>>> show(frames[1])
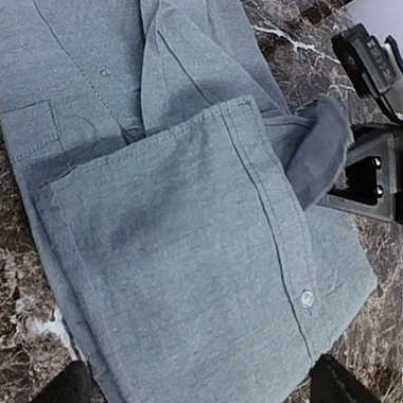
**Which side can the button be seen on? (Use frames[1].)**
Right.

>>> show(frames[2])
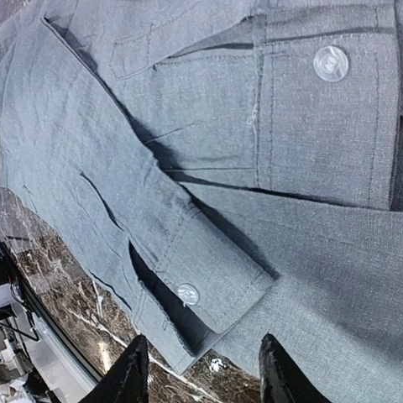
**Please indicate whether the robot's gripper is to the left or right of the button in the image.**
Left.

